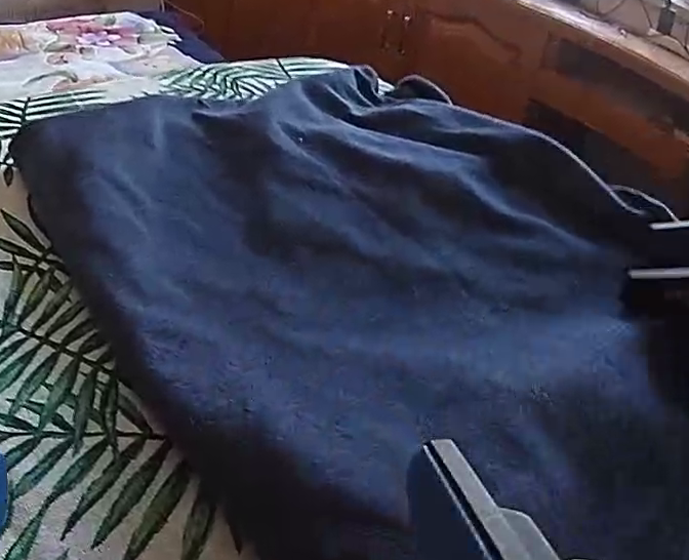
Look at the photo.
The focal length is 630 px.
dark navy garment (x, y) = 356,267
estimated depth of the wooden cabinet located at 427,22 = 1390 millimetres
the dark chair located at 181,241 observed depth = dark chair not found
